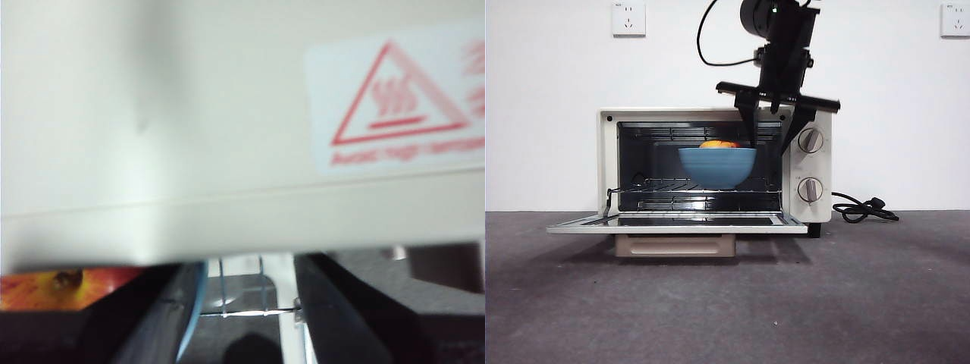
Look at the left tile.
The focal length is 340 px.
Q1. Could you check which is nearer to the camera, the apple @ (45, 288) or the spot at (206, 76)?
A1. spot at (206, 76)

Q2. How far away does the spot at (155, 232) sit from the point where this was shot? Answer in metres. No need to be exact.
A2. 0.07

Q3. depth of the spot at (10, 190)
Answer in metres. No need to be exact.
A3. 0.08

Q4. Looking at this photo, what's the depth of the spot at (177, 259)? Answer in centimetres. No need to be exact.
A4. 7

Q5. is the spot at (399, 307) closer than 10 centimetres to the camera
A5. Yes

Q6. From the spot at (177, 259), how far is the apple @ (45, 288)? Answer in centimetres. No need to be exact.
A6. 9

